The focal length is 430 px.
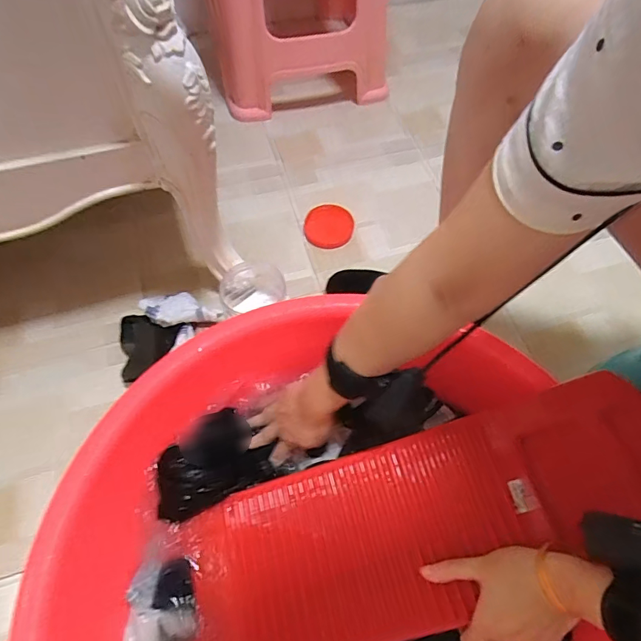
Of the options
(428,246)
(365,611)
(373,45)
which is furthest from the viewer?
(373,45)

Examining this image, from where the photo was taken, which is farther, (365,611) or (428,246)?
(365,611)

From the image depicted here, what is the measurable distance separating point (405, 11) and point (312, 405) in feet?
3.686

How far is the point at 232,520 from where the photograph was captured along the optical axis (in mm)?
526

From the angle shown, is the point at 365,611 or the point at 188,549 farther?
the point at 188,549

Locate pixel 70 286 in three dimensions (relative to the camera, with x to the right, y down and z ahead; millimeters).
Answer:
(-442, -61, 784)

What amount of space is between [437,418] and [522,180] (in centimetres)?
40.1

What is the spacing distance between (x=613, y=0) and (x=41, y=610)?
60.5 cm

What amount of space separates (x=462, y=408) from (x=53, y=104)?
2.011 feet

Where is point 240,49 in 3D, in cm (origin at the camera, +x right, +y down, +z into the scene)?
(-18.9, -64.2, 103.6)

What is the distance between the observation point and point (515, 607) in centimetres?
37.5

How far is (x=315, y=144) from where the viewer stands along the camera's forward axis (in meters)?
0.977

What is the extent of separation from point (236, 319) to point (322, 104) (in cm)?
71.7

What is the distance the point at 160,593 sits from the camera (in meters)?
0.491

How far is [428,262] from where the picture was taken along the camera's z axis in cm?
34.1

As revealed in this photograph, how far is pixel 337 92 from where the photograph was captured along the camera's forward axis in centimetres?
108.3

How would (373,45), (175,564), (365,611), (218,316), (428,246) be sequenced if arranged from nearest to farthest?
1. (428,246)
2. (365,611)
3. (175,564)
4. (218,316)
5. (373,45)

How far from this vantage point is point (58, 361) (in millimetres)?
717

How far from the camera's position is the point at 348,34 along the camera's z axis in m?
0.904

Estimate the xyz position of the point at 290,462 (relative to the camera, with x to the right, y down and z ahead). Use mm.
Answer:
(-39, 188, 577)

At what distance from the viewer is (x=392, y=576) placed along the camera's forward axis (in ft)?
1.520

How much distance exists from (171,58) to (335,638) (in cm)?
59.6
